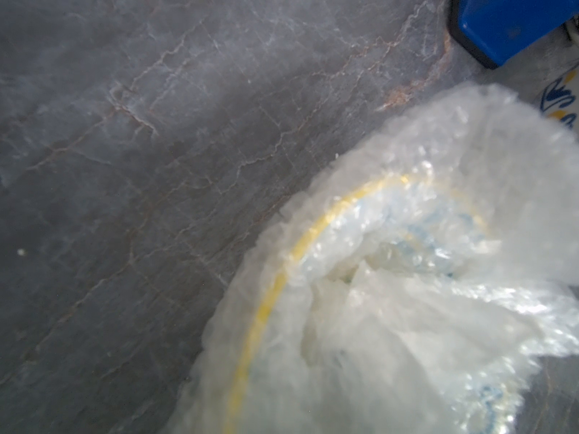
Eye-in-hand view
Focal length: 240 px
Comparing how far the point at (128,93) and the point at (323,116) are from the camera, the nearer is the point at (128,93).
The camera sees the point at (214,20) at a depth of one hundred ten millimetres.
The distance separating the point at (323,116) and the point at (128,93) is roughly ninety-two millimetres.
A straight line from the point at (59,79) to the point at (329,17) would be one hundred thirty-three millimetres long.
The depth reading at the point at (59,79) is eighty-three millimetres.
